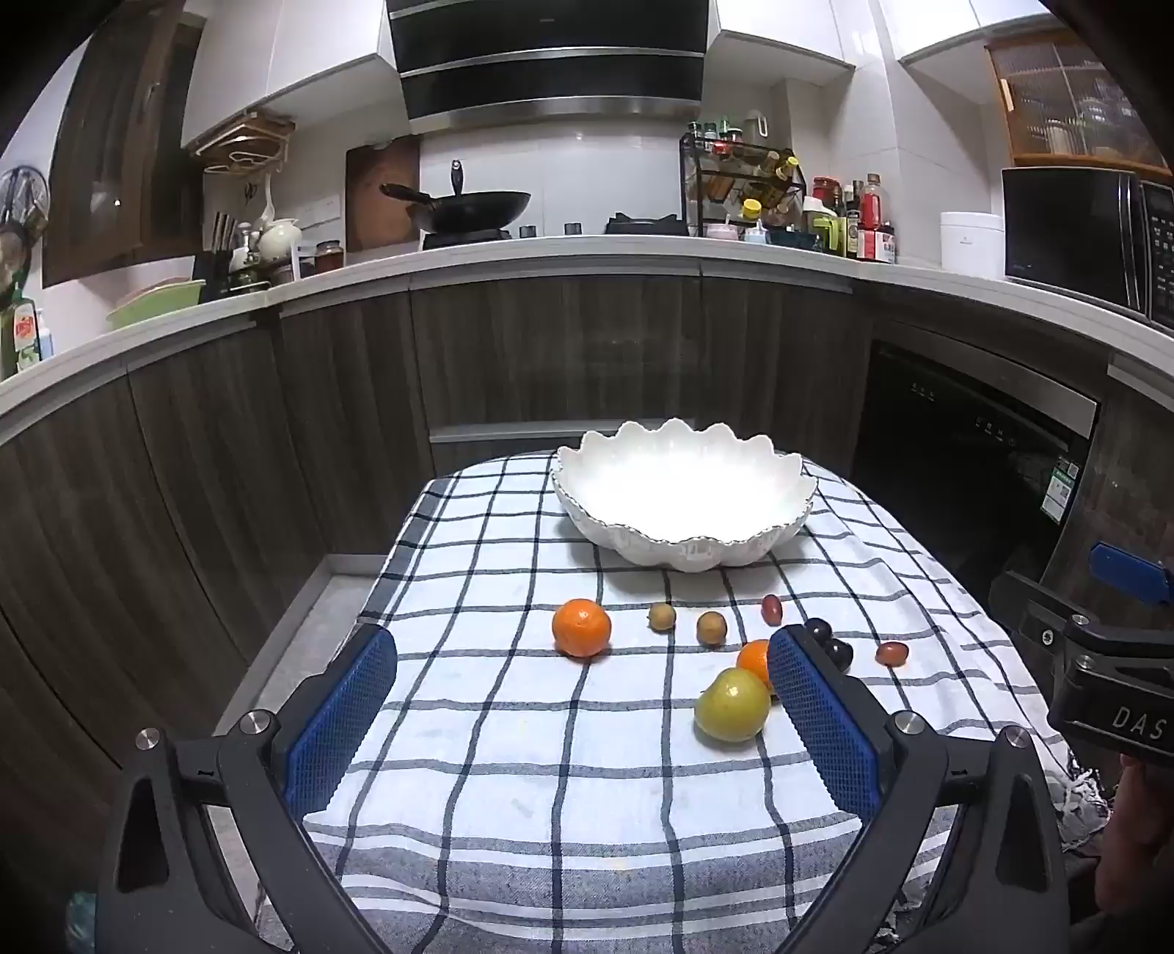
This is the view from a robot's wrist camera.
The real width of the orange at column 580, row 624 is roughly 4.2cm.
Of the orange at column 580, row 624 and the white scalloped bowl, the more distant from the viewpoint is the white scalloped bowl.
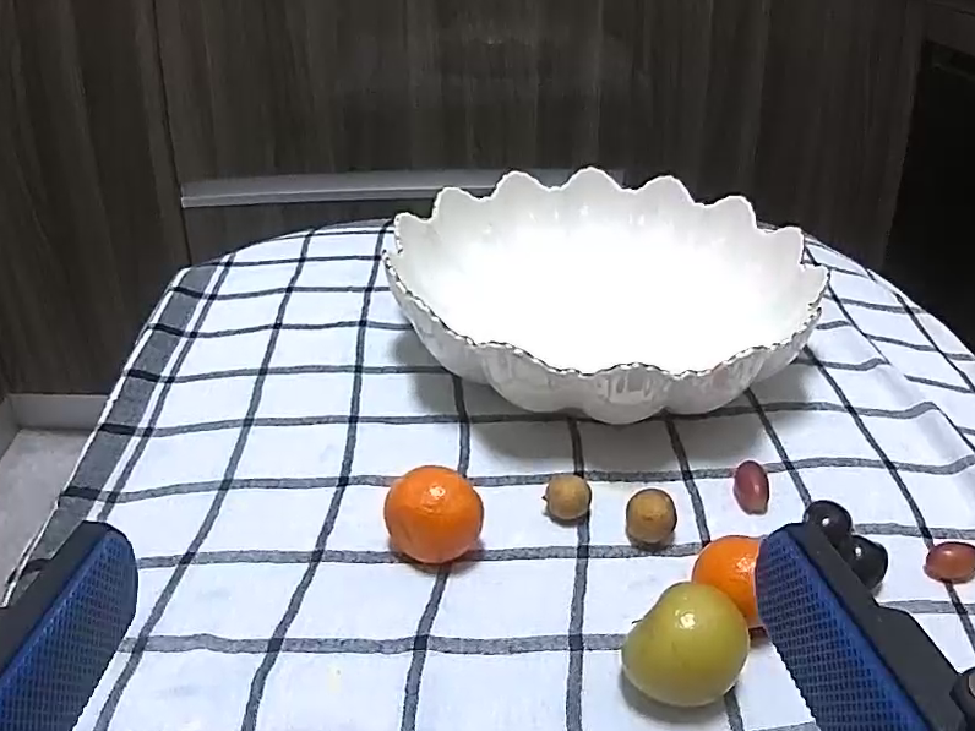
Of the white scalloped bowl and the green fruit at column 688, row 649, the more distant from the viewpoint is the white scalloped bowl.
